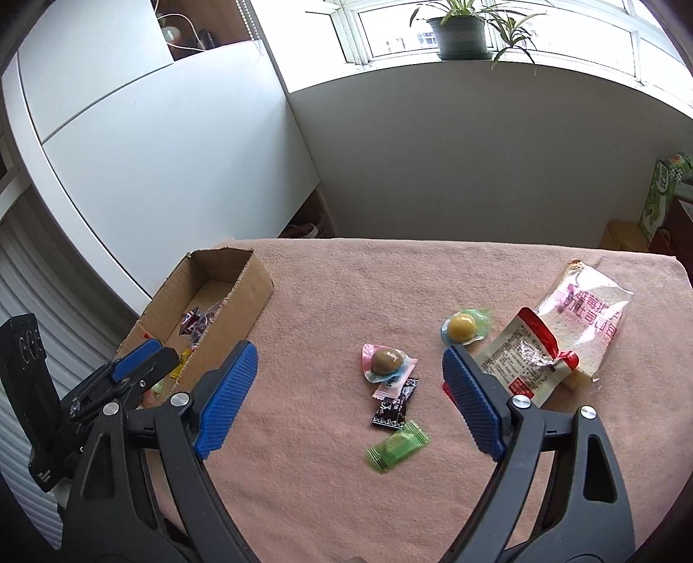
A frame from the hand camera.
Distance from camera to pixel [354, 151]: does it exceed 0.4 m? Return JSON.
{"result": true}

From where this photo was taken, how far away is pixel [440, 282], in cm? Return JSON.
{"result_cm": 27.9}

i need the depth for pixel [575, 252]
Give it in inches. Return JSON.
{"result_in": 9.4}

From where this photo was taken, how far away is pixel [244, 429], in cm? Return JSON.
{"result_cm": 21.8}

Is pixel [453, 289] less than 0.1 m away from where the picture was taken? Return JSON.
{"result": false}

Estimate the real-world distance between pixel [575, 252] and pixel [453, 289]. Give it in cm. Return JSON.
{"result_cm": 17.6}

